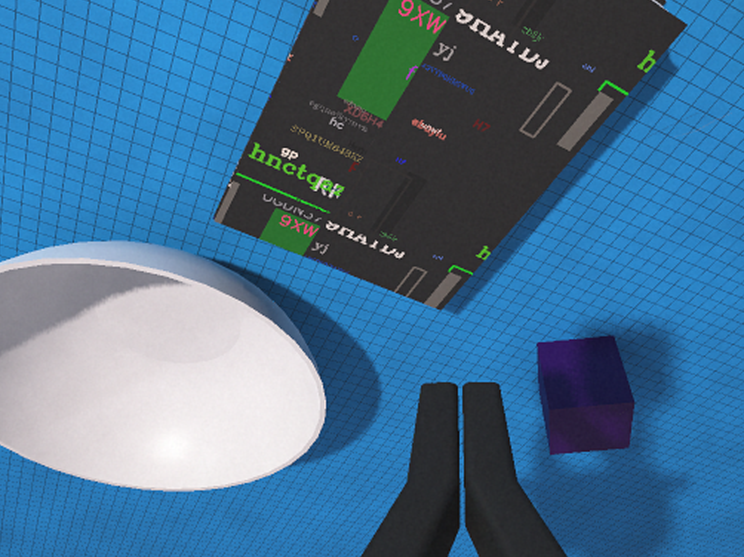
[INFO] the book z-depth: 23cm
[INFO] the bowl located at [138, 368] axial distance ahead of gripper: 15cm
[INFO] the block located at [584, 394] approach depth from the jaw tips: 13cm
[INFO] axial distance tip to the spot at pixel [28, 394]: 12cm
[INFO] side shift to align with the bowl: left by 19cm
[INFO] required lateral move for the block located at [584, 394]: right
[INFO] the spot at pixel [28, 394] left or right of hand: left
